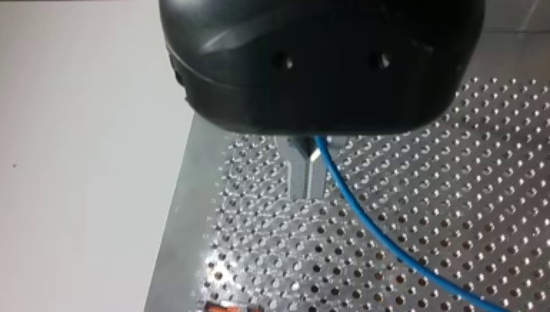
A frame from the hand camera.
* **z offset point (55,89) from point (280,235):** 106.9 centimeters
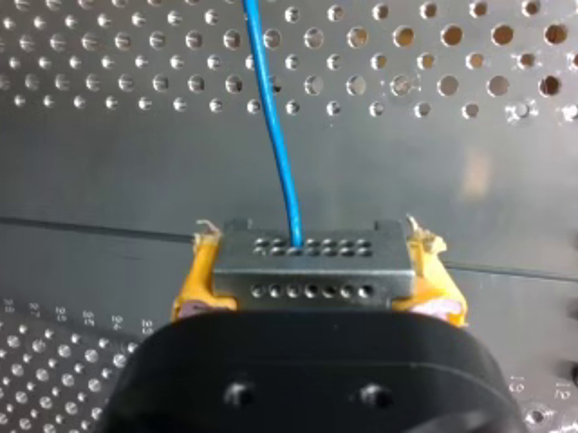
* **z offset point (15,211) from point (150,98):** 4.8 centimeters
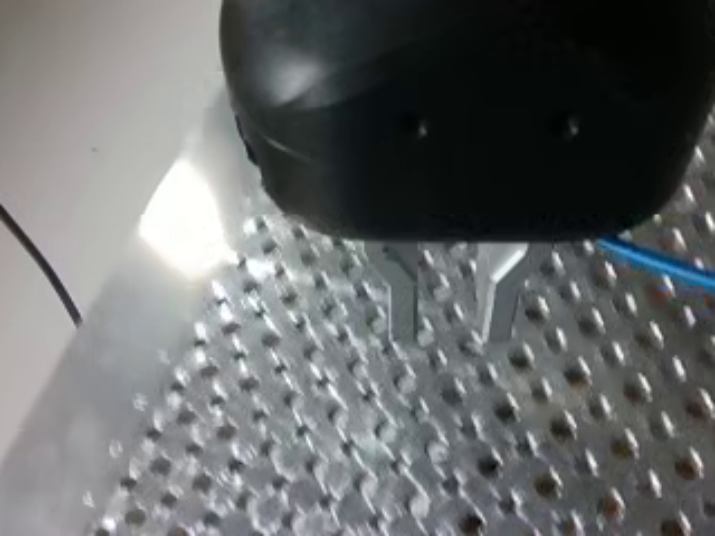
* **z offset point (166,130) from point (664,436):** 119.7 centimeters
